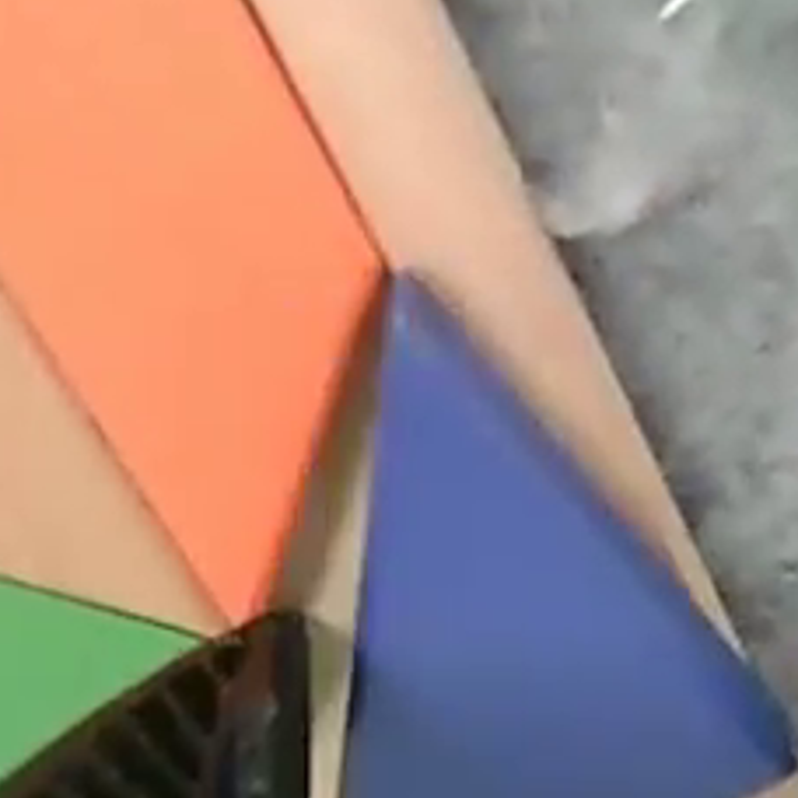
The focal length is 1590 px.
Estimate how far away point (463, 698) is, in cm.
13.2
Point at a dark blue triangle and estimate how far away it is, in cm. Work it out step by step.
Pixel: (554, 715)
Edge pixels: (360, 641), (757, 681)
Size in the image = √((757 − 360)² + (681 − 641)²) = 399 px
Real size ≈ 3.3 cm
Depth = focal length × real size / size in the image = 1590 × 3.3 / 399 = 13.2 cm
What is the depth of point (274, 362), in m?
0.131
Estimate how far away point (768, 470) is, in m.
0.143
